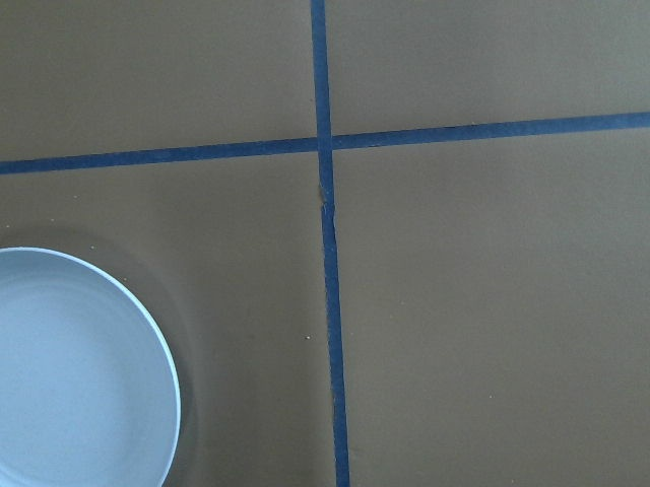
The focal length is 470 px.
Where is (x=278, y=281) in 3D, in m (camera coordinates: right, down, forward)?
(-0.035, 0.030, 0.350)

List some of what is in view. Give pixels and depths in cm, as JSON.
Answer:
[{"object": "blue plate", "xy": [70, 374], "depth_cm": 36.5}]

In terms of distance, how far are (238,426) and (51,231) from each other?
0.21 meters

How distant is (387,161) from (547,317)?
15.9 cm

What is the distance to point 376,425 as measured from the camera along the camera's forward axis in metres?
0.35

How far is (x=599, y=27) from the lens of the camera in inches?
12.60

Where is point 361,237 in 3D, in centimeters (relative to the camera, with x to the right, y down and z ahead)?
(2.5, -0.3, 34.3)

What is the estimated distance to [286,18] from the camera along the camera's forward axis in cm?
33.8

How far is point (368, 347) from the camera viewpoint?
0.35m

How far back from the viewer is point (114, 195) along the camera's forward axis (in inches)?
14.09

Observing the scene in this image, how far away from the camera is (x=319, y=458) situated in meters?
0.35

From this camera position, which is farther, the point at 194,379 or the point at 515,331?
the point at 194,379

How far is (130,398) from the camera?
0.36 meters

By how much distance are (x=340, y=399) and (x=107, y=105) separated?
0.28 meters

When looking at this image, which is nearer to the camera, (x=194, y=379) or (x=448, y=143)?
(x=448, y=143)

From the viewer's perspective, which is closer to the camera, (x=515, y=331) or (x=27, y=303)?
(x=515, y=331)

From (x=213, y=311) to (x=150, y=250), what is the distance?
0.221 ft

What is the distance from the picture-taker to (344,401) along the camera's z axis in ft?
1.15
